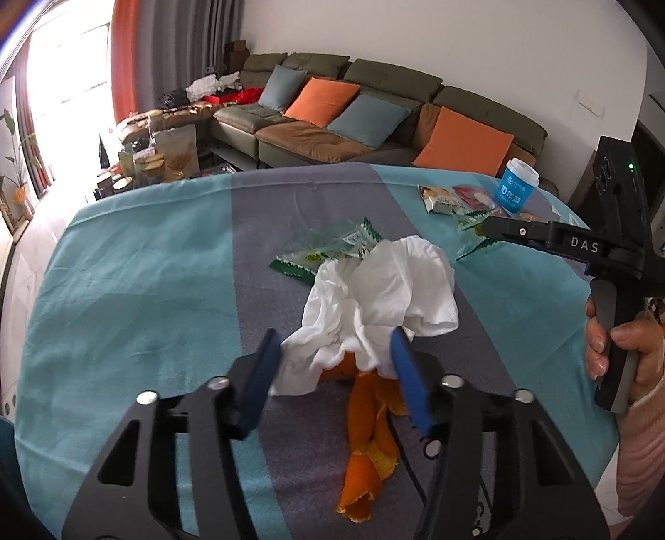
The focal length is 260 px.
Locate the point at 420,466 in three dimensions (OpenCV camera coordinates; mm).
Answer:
(47, 108, 102)

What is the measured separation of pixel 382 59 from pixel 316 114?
735 mm

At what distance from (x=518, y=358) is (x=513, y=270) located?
114mm

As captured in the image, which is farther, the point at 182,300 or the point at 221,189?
the point at 221,189

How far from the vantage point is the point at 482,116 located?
3.788ft

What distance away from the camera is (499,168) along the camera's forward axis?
44.74 inches

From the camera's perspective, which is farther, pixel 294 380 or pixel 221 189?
pixel 221 189

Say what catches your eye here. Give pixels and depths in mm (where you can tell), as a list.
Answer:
- orange peel [366, 440]: 106 mm
- tablecloth [124, 291]: 135 mm
- crumpled white tissue [382, 291]: 143 mm
- green-edged wrapper [327, 251]

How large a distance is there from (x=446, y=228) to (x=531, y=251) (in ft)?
0.475

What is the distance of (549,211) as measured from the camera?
39.0 cm

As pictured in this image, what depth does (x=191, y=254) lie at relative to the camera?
0.168 meters

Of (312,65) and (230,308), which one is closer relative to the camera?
(230,308)

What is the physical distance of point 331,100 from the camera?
1.512m

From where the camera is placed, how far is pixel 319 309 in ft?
0.438

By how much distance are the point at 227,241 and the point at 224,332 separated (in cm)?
7.6

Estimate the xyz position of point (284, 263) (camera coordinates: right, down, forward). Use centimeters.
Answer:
(-3.6, -0.3, 17.7)

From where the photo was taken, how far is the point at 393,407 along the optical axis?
0.118 metres

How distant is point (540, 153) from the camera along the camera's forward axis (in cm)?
107.2
